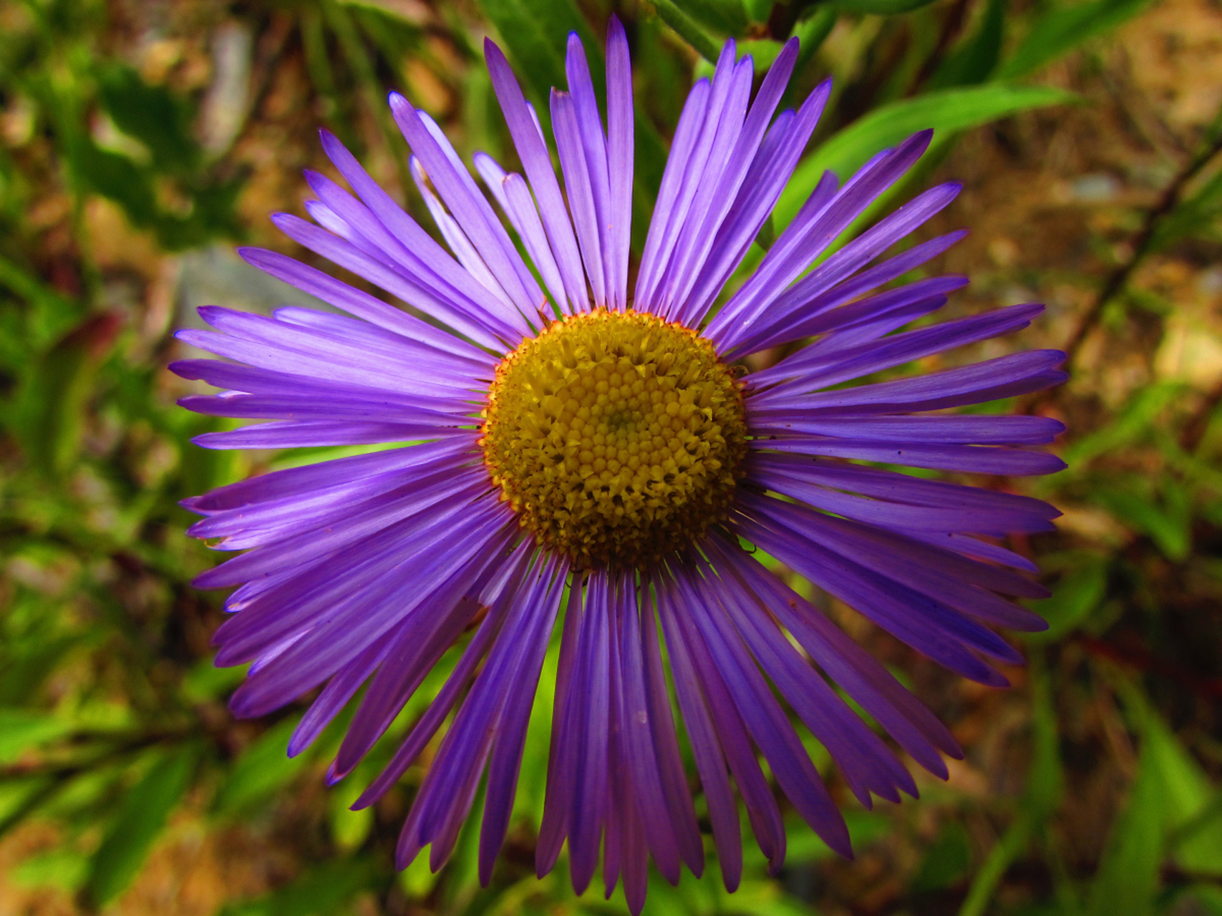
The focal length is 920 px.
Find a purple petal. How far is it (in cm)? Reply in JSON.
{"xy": [924, 456], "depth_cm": 4.7}
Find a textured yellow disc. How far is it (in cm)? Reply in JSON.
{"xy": [615, 436], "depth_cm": 5.4}
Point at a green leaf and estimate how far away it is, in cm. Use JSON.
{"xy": [905, 124], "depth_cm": 5.6}
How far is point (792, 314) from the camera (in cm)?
5.2
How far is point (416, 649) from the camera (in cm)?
5.0
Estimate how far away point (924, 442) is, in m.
0.05
